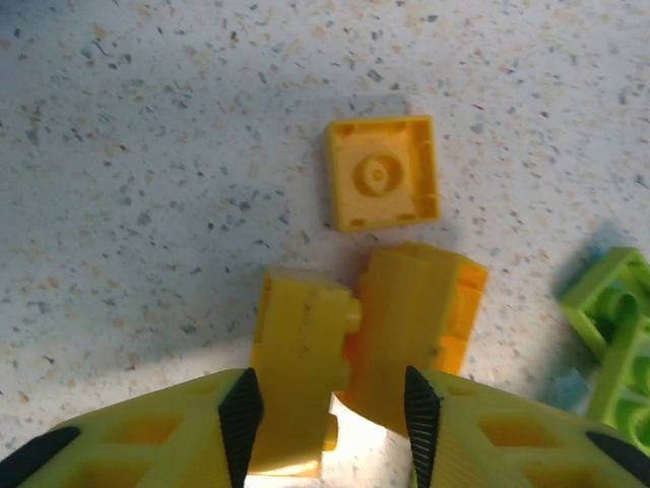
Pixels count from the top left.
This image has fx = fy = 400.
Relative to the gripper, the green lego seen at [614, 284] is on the right.
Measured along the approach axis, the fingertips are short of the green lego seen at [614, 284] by 0.052 m.
